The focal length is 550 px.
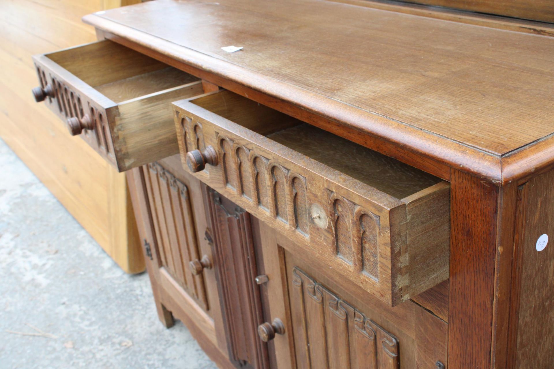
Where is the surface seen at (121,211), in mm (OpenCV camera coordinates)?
(-574, 98, 2041)

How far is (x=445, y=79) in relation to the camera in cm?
73

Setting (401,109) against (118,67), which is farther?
(118,67)

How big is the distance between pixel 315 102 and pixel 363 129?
0.10m

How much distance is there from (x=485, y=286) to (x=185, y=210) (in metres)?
0.85

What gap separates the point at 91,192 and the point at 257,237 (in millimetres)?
1383

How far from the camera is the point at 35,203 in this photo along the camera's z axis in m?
2.73

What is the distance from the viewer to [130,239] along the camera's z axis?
210 centimetres

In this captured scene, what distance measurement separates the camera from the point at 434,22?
3.38 ft

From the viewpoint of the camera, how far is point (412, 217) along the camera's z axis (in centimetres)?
58

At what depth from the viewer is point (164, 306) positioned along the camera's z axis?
1836 mm

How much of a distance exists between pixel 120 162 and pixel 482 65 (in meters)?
0.64

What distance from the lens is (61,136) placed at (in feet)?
7.91

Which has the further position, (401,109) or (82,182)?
(82,182)

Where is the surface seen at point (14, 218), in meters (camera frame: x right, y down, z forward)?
(-1.23, 0.16, 2.60)

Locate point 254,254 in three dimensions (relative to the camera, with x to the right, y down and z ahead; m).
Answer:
(-0.05, 0.14, 1.11)

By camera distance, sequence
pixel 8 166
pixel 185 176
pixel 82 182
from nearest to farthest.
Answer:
pixel 185 176 → pixel 82 182 → pixel 8 166

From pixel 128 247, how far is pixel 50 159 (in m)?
0.84

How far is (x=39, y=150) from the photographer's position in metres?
2.80

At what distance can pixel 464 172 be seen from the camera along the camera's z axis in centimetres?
56

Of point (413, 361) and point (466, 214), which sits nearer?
point (466, 214)

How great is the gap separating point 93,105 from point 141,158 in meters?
0.13

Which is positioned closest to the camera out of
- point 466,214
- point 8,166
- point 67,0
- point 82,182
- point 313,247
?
point 466,214
